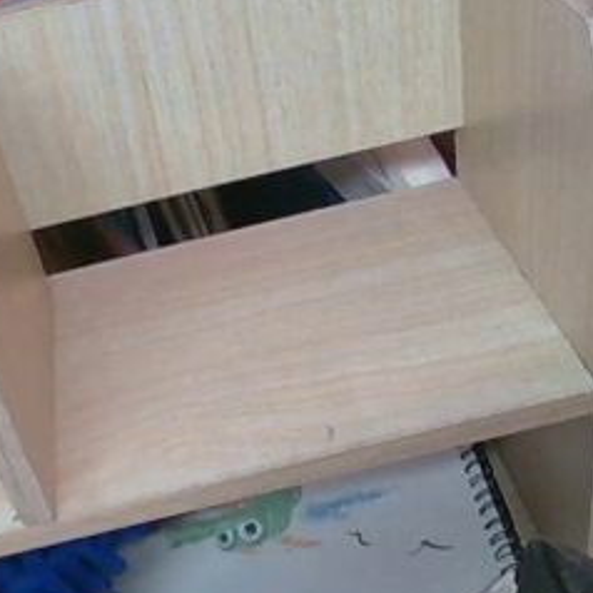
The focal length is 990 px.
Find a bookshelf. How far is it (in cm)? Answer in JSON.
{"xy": [28, 409], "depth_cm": 31.4}
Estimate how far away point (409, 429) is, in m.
0.320
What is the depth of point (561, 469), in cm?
37.5
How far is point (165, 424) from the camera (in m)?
0.342
